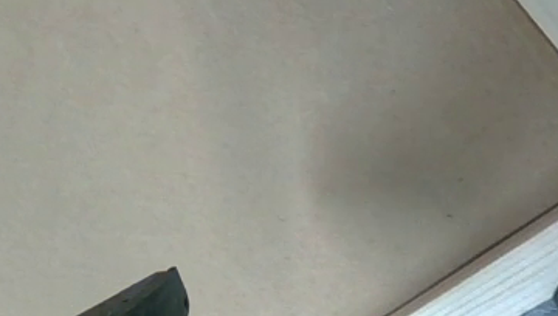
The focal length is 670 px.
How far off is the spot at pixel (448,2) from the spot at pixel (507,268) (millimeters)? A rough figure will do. roughly 64 mm
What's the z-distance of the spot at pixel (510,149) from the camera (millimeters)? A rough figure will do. roughly 149 mm
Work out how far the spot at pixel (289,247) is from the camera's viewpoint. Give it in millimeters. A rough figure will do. roughly 191 mm
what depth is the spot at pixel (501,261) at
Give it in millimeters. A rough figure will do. roughly 154 mm
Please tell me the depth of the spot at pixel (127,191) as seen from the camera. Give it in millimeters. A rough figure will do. roughly 215 mm
